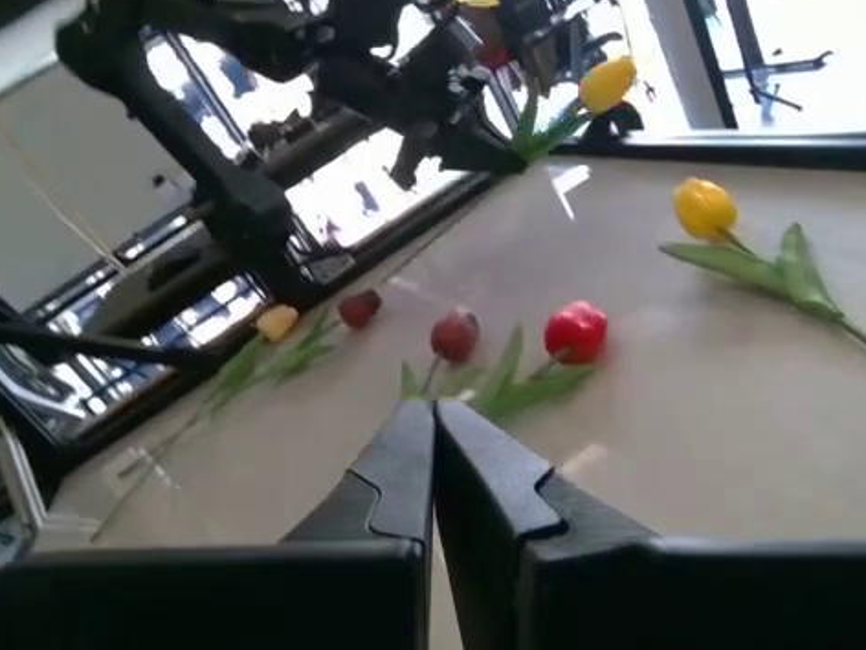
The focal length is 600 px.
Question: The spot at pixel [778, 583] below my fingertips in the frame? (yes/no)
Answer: Yes.

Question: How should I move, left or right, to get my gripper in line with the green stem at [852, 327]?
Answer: Right.

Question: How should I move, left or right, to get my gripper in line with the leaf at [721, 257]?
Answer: Right.

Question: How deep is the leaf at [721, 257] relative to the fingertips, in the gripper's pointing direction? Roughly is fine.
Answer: 26 cm.

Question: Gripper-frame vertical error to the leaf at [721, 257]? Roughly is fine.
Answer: 4 cm down.

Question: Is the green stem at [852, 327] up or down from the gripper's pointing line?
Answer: Down.

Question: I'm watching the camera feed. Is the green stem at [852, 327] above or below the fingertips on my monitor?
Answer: Above.

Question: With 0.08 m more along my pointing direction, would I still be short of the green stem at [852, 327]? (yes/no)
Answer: Yes.

